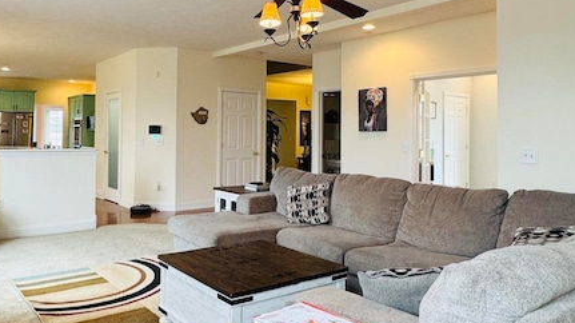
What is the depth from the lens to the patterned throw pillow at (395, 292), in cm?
192.6
